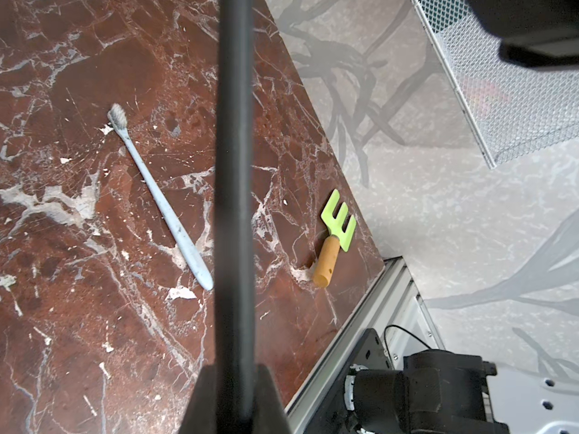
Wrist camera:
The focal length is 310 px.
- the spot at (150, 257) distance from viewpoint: 26 centimetres.
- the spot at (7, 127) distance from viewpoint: 20 centimetres.
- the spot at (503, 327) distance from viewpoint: 62 centimetres.
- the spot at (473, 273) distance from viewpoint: 62 centimetres.
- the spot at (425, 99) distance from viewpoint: 57 centimetres.
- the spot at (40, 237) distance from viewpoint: 20 centimetres.
